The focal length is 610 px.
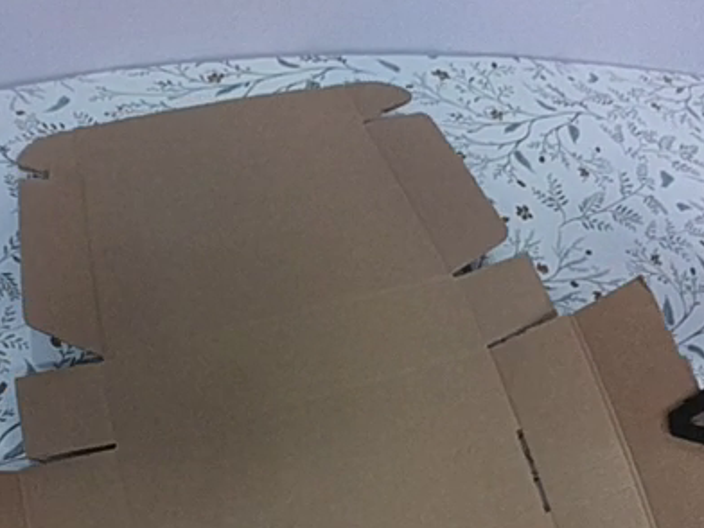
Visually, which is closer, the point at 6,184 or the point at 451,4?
the point at 6,184

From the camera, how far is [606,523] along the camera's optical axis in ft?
1.134

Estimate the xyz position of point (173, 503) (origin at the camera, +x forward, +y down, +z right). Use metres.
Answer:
(0.329, 0.140, -0.104)

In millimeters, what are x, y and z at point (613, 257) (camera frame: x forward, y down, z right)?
(531, -9, 240)

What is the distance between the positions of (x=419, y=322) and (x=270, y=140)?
0.201 m

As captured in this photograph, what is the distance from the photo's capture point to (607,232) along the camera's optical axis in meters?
0.547

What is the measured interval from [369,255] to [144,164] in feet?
0.637

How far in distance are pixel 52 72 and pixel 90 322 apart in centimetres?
30.0

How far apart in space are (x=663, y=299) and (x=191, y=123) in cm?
44.8

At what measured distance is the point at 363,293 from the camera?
0.427 m

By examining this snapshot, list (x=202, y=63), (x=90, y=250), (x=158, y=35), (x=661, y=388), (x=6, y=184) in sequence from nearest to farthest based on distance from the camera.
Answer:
1. (x=661, y=388)
2. (x=90, y=250)
3. (x=6, y=184)
4. (x=158, y=35)
5. (x=202, y=63)

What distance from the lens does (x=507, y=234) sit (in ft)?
1.561

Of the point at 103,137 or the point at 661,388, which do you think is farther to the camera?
the point at 103,137

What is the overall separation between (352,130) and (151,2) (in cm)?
22.3

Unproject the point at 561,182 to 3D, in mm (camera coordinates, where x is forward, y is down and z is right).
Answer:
(575, -82, 205)

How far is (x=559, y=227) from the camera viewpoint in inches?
21.11

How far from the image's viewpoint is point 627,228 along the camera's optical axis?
55.7cm

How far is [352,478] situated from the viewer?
0.354 metres

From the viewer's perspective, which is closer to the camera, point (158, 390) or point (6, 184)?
point (158, 390)

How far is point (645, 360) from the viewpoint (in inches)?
14.86

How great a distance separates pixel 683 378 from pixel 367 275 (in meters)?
0.231

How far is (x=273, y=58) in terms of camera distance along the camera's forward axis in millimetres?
603

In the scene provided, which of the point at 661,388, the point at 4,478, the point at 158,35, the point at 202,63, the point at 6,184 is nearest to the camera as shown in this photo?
the point at 4,478
